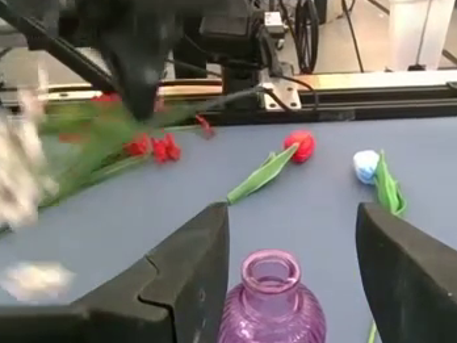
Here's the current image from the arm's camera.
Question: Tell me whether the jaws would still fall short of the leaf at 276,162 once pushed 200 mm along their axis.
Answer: Yes

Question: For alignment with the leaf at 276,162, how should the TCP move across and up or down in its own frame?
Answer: Right: 15 mm and down: 127 mm

